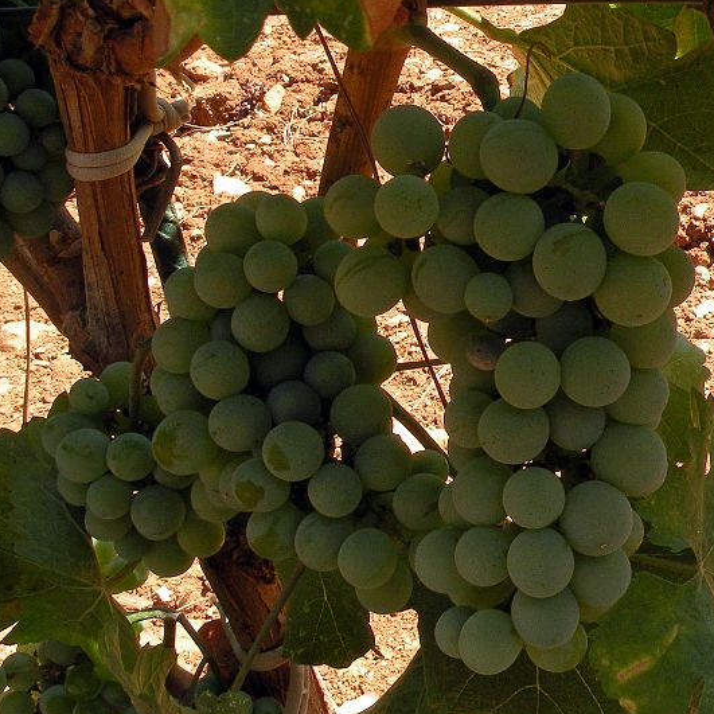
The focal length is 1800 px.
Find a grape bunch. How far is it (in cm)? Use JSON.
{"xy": [527, 348], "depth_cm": 46.7}
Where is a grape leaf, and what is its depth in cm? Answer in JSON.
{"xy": [713, 595], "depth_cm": 57.1}
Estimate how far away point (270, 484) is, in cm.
51.8
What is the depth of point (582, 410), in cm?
47.5
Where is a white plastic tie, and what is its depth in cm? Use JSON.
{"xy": [133, 148], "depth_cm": 59.0}
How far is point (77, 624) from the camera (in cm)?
61.9
